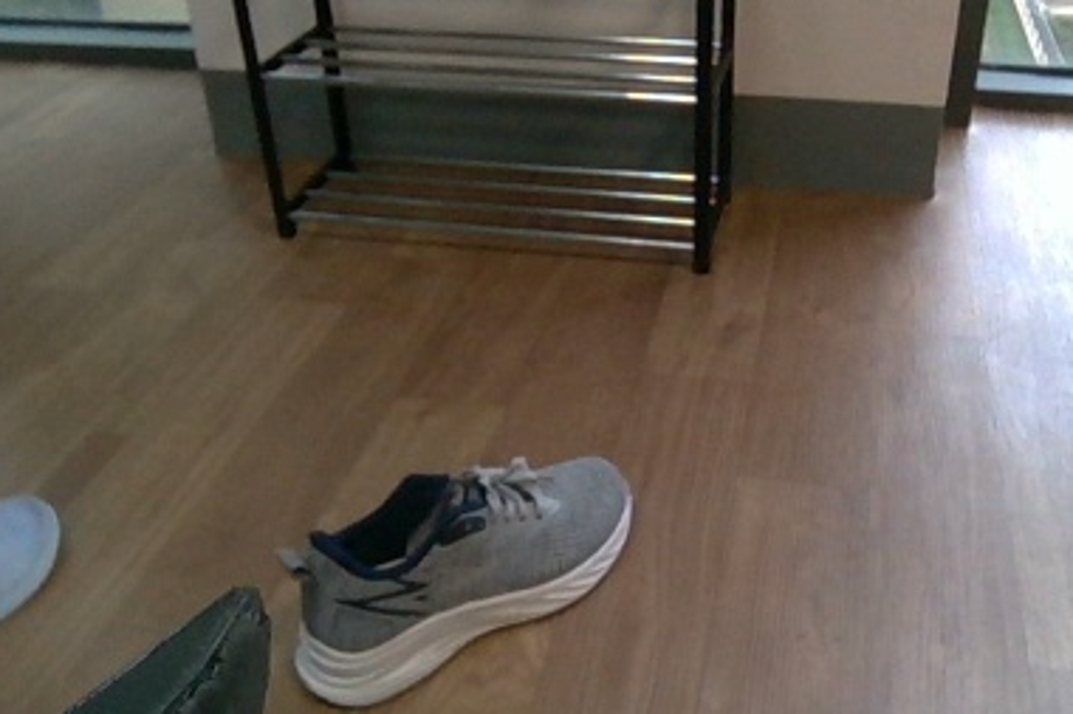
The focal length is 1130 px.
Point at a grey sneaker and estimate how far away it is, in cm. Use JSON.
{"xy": [484, 548], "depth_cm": 71.7}
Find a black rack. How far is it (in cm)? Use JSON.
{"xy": [484, 201], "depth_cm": 138.9}
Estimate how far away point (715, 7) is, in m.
1.269
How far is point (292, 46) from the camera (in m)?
1.377
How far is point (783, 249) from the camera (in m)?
1.274
